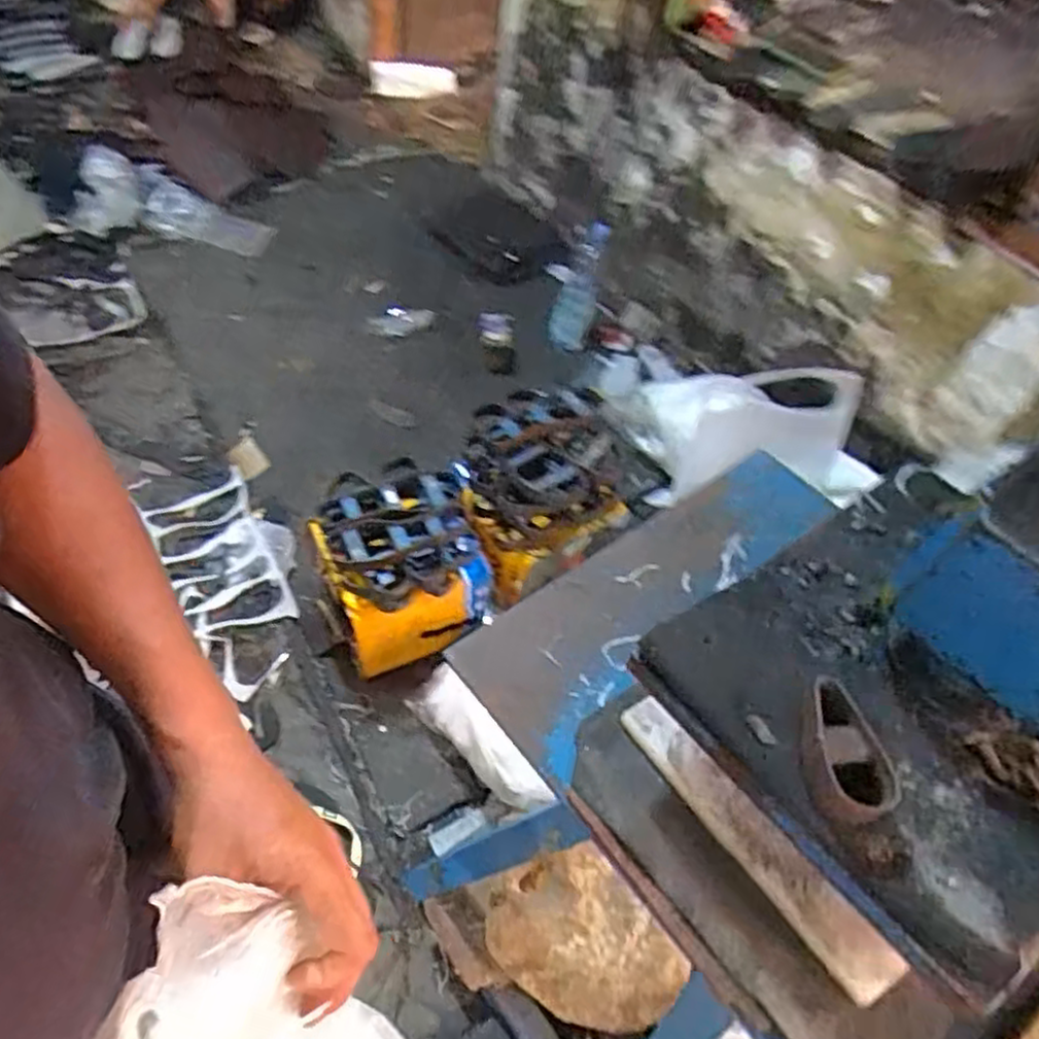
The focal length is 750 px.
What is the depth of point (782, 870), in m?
0.52
